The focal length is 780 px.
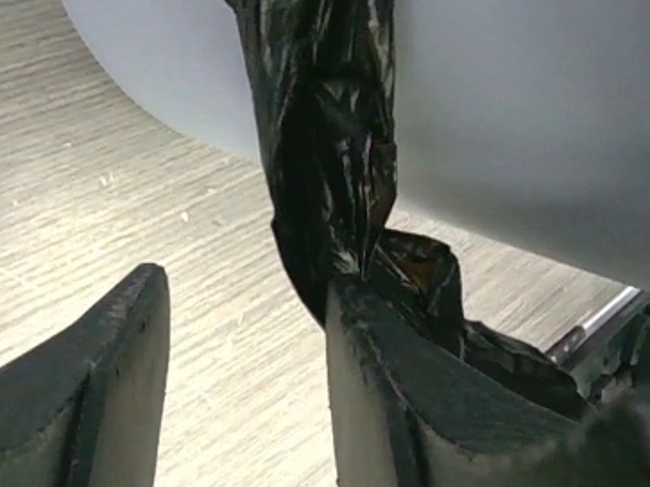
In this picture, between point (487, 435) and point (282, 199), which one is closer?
point (487, 435)

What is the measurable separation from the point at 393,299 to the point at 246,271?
0.151m

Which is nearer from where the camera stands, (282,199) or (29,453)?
(29,453)

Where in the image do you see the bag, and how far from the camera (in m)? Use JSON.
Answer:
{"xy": [314, 101], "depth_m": 0.124}

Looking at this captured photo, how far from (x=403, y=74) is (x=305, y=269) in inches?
1.59

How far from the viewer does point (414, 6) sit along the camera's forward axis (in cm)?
11.4

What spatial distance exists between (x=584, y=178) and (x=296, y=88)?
0.045 m

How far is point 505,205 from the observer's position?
0.131 meters

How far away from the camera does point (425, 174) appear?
137 millimetres

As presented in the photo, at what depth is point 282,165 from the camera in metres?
0.130

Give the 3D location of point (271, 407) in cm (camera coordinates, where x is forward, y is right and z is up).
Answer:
(31.5, -2.2, -6.5)

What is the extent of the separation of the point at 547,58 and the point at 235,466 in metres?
0.239

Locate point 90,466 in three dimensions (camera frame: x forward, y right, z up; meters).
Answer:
(0.080, -0.024, -0.023)

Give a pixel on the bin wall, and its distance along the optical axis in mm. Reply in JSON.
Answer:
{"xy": [573, 29], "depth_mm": 101}

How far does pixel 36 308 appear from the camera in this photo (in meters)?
0.230

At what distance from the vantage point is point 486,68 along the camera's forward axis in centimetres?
11.2

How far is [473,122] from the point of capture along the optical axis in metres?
0.121

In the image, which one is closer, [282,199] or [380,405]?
[380,405]

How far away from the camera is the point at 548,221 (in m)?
0.128
